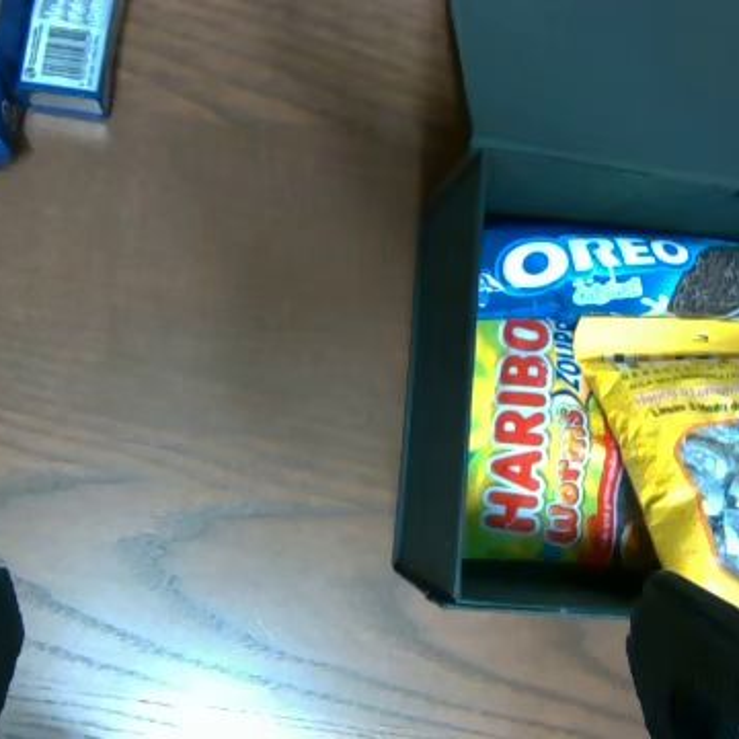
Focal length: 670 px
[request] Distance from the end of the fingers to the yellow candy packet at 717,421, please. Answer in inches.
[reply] 10.3 in
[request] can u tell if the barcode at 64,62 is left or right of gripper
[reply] Left
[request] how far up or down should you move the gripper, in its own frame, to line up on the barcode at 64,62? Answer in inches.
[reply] Up by 2.6 in
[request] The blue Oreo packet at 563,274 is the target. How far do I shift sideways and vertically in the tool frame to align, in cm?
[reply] Right by 11.1 cm; down by 2.1 cm
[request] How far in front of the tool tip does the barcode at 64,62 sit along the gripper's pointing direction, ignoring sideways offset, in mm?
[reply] 270 mm
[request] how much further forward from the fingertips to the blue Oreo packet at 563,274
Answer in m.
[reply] 0.220 m
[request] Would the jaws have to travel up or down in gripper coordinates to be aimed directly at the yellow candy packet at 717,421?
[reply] Down
